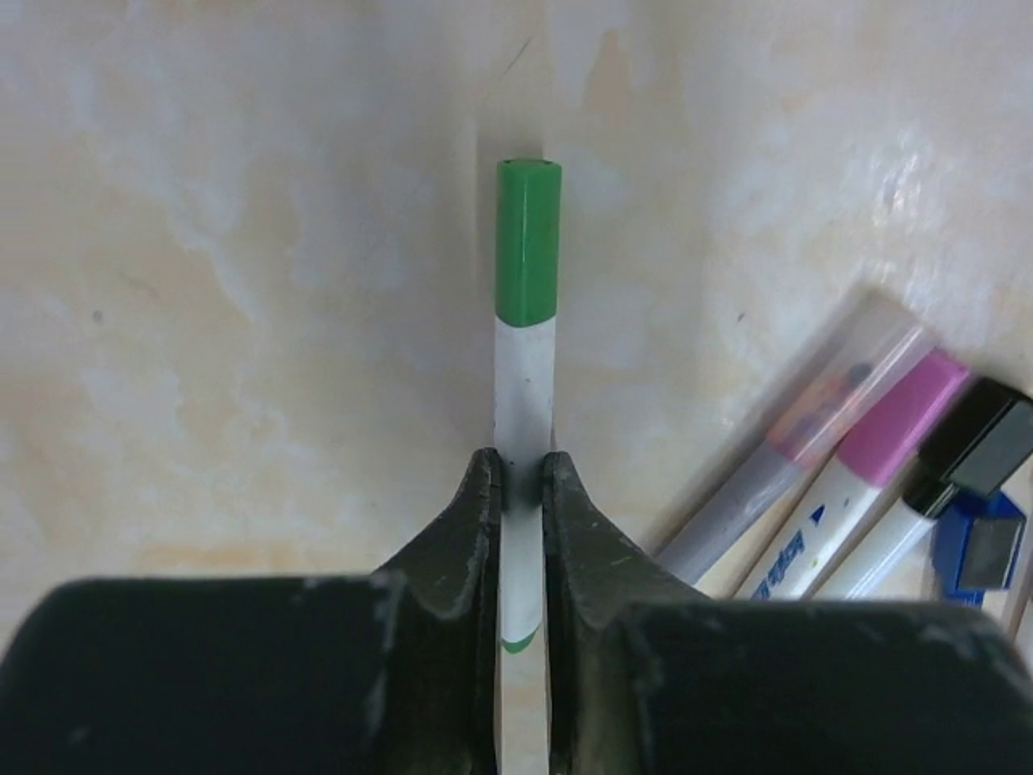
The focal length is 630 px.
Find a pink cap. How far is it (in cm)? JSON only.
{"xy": [888, 435], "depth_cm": 13.3}
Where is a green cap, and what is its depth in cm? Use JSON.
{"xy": [528, 181], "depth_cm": 11.1}
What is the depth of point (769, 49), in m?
0.112
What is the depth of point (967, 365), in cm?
13.4
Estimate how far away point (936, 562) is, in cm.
15.3
